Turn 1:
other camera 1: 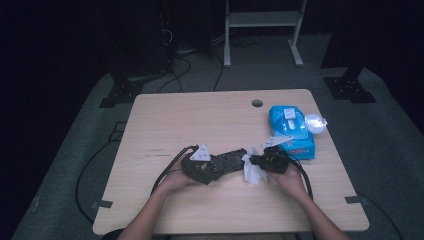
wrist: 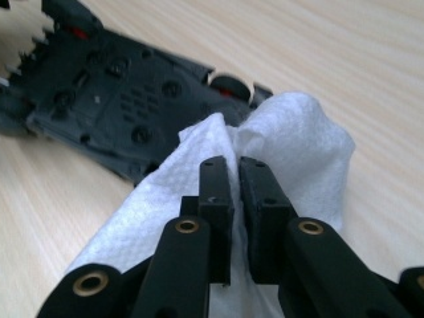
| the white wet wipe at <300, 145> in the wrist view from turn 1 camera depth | 4 inches. |
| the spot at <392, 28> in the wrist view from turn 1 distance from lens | 8 inches. |
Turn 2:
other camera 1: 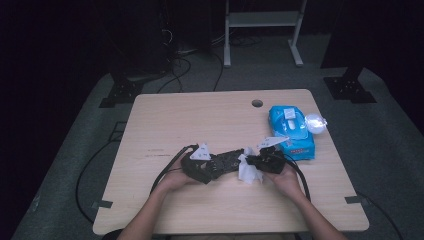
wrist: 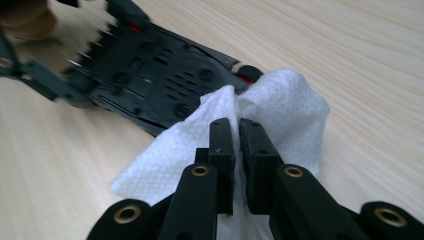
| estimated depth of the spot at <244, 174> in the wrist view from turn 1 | 3 inches. |
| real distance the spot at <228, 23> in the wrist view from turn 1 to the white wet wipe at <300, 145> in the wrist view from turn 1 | 6 inches. |
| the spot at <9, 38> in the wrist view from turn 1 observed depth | 9 inches. |
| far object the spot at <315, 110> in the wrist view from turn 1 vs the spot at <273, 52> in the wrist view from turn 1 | The spot at <273, 52> in the wrist view from turn 1. |
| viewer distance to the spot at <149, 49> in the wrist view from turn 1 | 6 inches. |
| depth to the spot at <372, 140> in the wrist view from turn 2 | 5 inches. |
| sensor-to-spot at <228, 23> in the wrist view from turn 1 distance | 8 inches. |
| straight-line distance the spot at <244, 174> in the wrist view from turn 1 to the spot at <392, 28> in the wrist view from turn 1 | 7 inches. |
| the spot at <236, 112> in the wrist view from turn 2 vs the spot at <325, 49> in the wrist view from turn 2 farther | The spot at <325, 49> in the wrist view from turn 2. |
